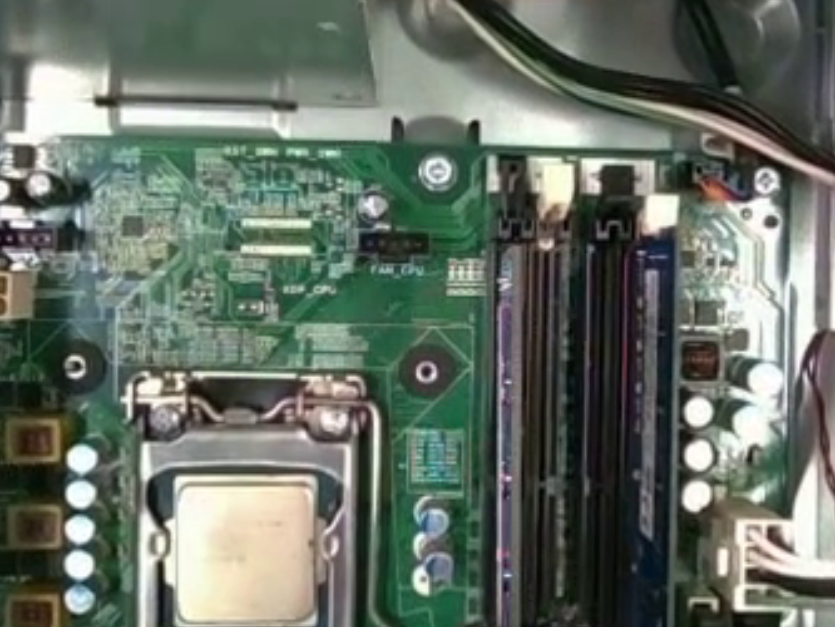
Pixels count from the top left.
The motherboard @ (131, 455) is how far from the silver processor chip @ (241, 563)?

~0.033 m

The silver processor chip @ (241, 563) width?

Around 0.030 m across.

Estimate the distance between the camera and the silver processor chip @ (241, 563).

I'd say 0.209 m.

